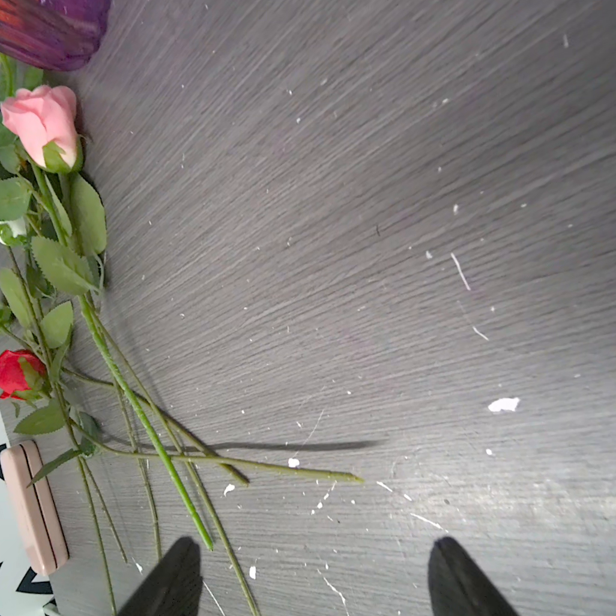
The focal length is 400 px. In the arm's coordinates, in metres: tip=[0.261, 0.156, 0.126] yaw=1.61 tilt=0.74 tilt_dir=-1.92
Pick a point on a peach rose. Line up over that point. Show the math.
Peach rose: at (36, 113)
Going straight down, the gripper lands at: (479, 403)
Error right in the image: about -0.326 m
Error up in the image: about 0.153 m
Image right, in the arm's axes = (cos(yaw), sin(yaw)) = (cos(1.61), sin(1.61)) = (-0.039, 0.999)
Image up, in the arm's axes = (-sin(yaw), cos(yaw)) = (-0.999, -0.039)
Move = error right * image right + error up * image up = -0.326 * (-0.039, 0.999) + 0.153 * (-0.999, -0.039) = (-0.140, -0.332) m
Goal = tip + move = (0.261, 0.156) + (-0.140, -0.332) = (0.121, -0.176) m
Distance to move = sqrt((-0.140)^2 + (-0.332)^2) = 0.360 m
Lined up already (within 0.02 m)? 0.360 >= 0.02, so no
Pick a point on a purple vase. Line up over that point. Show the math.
Purple vase: at (28, 8)
Going straight down, the gripper lands at: (479, 403)
Error right in the image: about -0.272 m
Error up in the image: about 0.200 m
Image right, in the arm's axes = (cos(yaw), sin(yaw)) = (cos(1.61), sin(1.61)) = (-0.039, 0.999)
Image up, in the arm's axes = (-sin(yaw), cos(yaw)) = (-0.999, -0.039)
Move = error right * image right + error up * image up = -0.272 * (-0.039, 0.999) + 0.200 * (-0.999, -0.039) = (-0.189, -0.280) m
Goal = tip + move = (0.261, 0.156) + (-0.189, -0.280) = (0.072, -0.124) m
Distance to move = sqrt((-0.189)^2 + (-0.280)^2) = 0.338 m
Lined up already (within 0.02 m)? 0.338 >= 0.02, so no
